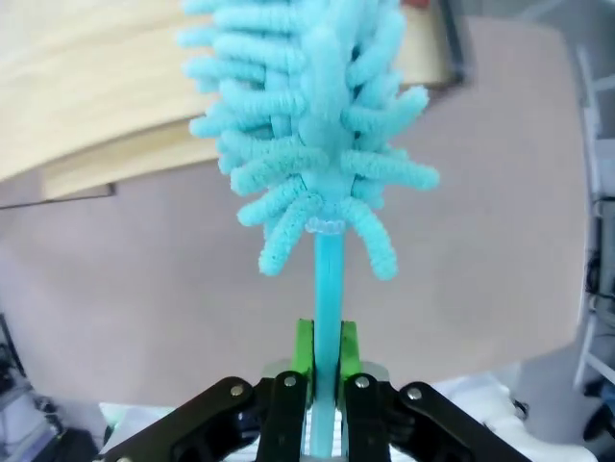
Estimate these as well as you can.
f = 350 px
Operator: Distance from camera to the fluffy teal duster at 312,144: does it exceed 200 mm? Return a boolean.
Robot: False
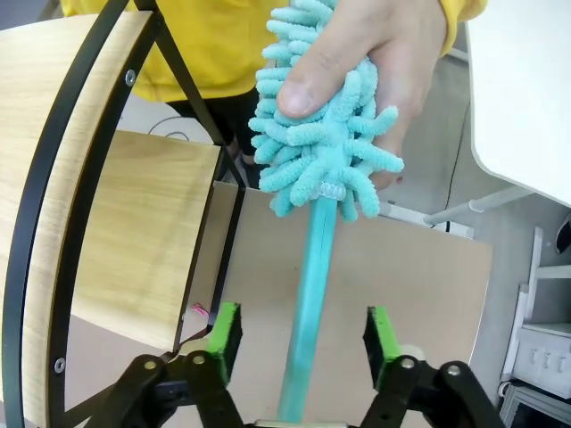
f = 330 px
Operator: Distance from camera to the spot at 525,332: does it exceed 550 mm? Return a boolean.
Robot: True
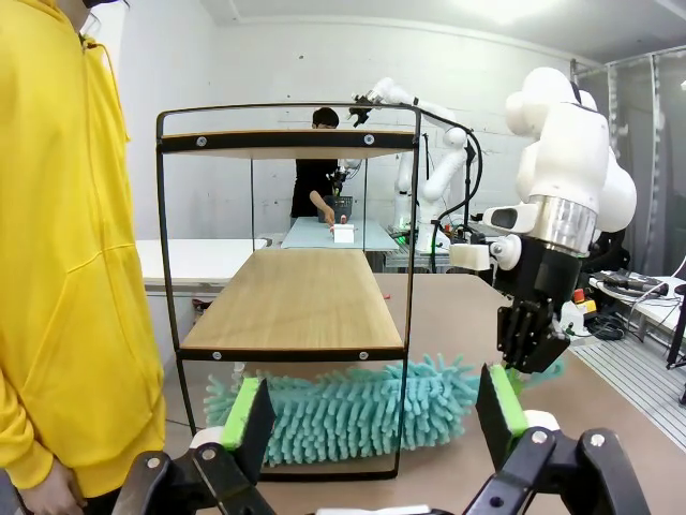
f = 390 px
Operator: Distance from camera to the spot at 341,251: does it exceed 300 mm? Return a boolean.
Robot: True
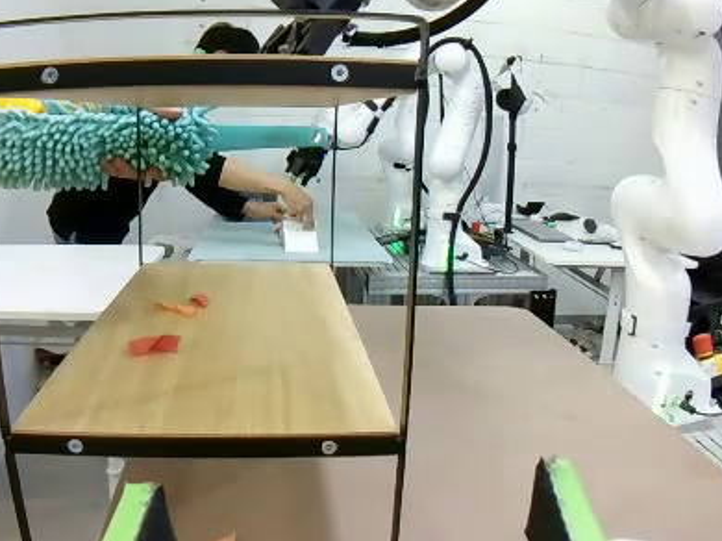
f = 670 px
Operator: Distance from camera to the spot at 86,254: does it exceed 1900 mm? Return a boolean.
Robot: False
